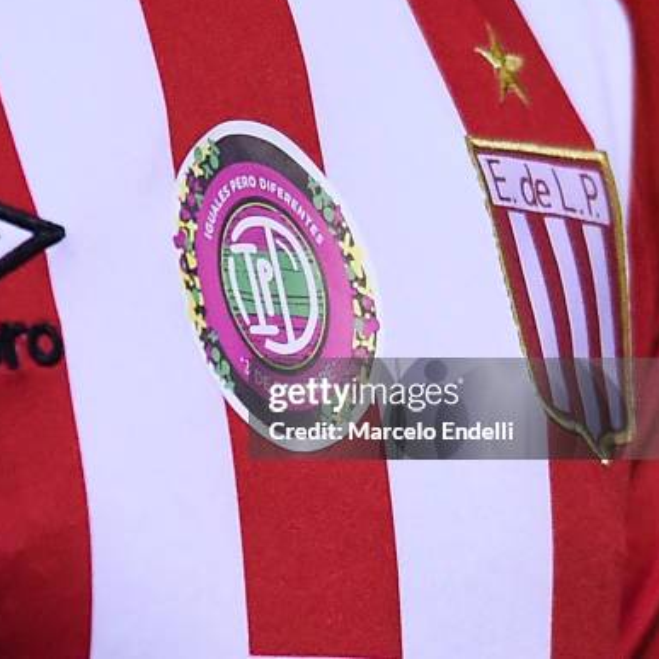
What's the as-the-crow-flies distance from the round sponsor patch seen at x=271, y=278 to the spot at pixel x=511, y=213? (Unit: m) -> approx 0.100 m
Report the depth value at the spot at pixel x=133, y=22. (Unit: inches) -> Around 33.5 in.
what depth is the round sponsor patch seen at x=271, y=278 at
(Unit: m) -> It's about 0.842 m away.
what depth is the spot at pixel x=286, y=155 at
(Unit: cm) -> Close to 86.2 cm.
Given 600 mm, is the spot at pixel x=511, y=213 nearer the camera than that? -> No
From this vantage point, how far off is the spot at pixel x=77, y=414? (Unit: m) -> Maybe 0.799 m.
